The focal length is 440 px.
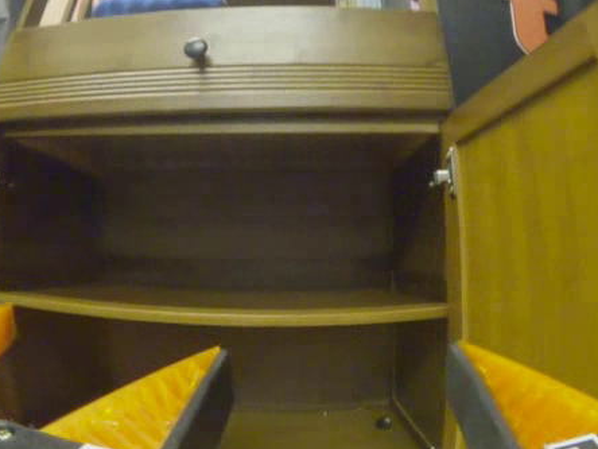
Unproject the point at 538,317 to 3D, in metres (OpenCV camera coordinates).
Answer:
(0.174, 0.084, 0.278)

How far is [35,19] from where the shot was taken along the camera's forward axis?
453 millimetres

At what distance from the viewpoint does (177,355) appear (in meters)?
0.747

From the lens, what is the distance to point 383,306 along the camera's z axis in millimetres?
469

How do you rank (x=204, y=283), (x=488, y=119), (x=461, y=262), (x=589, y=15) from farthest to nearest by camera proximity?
(x=204, y=283) > (x=461, y=262) > (x=488, y=119) > (x=589, y=15)

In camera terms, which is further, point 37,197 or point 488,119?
point 37,197

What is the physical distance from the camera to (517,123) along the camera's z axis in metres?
0.294

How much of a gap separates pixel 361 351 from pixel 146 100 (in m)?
0.612

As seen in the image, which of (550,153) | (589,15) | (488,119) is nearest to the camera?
(589,15)

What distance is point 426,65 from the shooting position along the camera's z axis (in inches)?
17.09

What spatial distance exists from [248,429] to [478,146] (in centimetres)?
64.1

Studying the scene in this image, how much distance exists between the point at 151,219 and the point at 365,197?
15.13 inches

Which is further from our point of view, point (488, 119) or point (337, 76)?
point (337, 76)

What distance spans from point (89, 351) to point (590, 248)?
73.0 centimetres

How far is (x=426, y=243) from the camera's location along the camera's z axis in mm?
545

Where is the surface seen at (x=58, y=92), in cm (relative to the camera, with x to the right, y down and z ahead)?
(-27.0, -15.5, 40.2)

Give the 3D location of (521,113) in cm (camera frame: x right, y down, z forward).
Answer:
(17.0, -9.2, 28.6)

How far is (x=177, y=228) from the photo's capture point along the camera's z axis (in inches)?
29.04

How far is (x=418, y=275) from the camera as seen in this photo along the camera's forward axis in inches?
23.04

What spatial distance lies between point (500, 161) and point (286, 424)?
0.632m

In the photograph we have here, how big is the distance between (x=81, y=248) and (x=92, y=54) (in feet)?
1.269

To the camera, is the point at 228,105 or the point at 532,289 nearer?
the point at 532,289

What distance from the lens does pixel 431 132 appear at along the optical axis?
44.8 centimetres
